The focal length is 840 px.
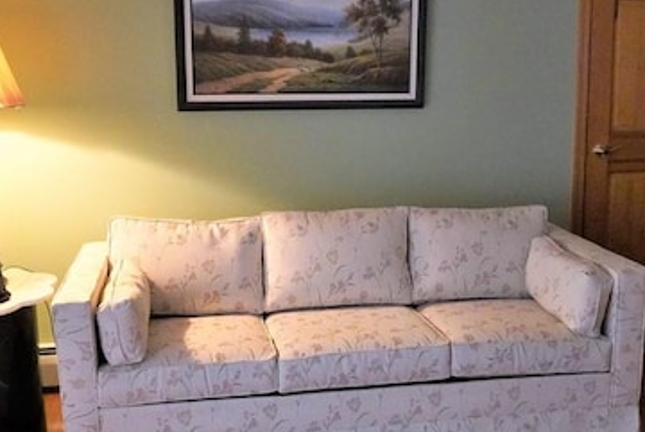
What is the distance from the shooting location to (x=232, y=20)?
11.2ft

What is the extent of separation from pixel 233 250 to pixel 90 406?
0.80 metres

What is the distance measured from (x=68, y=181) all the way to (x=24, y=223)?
0.25m

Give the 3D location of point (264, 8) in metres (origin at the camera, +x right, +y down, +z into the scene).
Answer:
(-0.23, -0.84, 3.42)

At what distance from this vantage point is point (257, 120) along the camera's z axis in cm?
351

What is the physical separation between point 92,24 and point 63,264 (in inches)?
38.6

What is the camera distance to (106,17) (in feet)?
11.0

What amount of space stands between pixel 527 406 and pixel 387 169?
4.04 feet

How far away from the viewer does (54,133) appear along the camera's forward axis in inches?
133

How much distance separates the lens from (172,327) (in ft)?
9.67

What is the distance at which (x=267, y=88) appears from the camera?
3483 mm

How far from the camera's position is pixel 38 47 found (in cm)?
332

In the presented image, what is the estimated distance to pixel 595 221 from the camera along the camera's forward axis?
3.83 metres

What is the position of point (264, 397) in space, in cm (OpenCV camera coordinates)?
(-19, 58, 270)

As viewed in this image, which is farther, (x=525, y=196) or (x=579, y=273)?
(x=525, y=196)

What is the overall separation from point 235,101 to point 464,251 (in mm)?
1109

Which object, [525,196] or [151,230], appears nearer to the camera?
[151,230]

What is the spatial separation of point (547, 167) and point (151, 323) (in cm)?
187

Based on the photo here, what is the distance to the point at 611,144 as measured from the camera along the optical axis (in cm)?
377

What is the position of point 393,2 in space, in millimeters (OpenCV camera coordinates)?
(293, -881, 3503)
